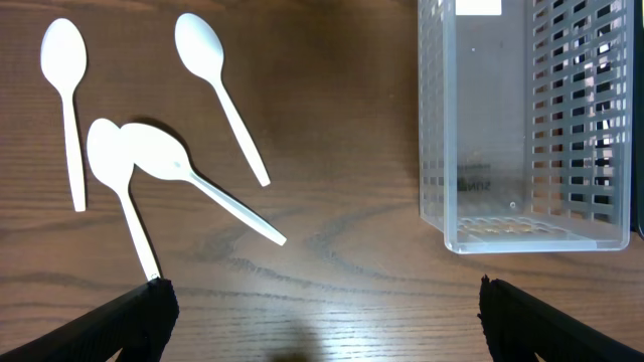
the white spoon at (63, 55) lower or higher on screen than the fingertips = higher
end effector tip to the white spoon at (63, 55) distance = 0.325m
